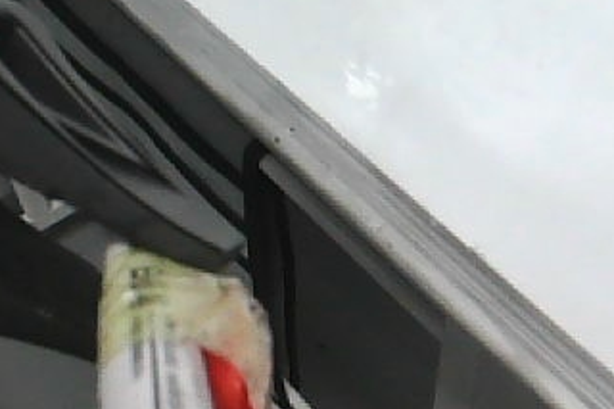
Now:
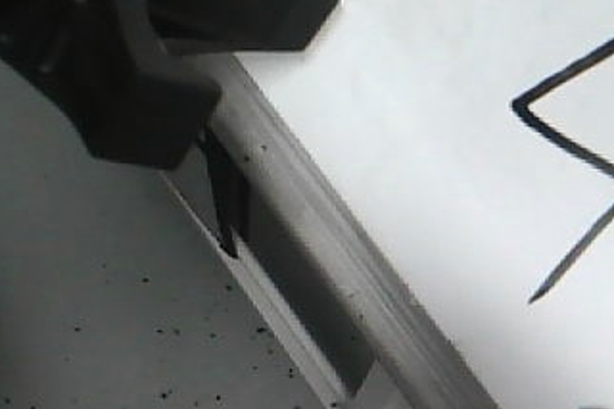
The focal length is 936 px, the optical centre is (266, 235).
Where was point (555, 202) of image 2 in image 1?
[539, 101]
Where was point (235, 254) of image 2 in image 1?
[288, 405]
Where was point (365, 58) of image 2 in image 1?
[369, 35]
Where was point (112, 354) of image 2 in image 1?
out of view
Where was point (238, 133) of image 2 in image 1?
[269, 123]
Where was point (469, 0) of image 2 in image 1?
out of view
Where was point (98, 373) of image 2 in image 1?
out of view
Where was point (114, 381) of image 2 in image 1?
out of view
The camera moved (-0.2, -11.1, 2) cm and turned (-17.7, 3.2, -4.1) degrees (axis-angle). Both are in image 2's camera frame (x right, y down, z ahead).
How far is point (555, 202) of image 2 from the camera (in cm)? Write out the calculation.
In image 1: (539, 101)
Lens distortion: small
Corrected for the turn = (539, 101) rotated by (17.7, -3.2, 4.1) degrees = (526, -193)
Shift in y = -193 - 202 = -395 px
Pixels from centre = -193 - 235 = -428 px
Depth = (focal length * move down - pixels from centre * move ahead) / shift = (936 * (-11.1) - (-428) * 2) / (-395) = (-10389.6 - (-856)) / (-395) = -9533.6 / (-395) = 24.1 cm
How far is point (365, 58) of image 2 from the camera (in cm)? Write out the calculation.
In image 1: (369, 35)
Lens distortion: small
Corrected for the turn = (369, 35) rotated by (17.7, -3.2, 4.1) degrees = (352, -290)
Shift in y = -290 - 58 = -348 px
Pixels from centre = -290 - 235 = -525 px
Depth = (focal length * move down - pixels from centre * move ahead) / shift = (936 * (-11.1) - (-525) * 2) / (-348) = (-10389.6 - (-1050)) / (-348) = -9339.6 / (-348) = 26.8 cm
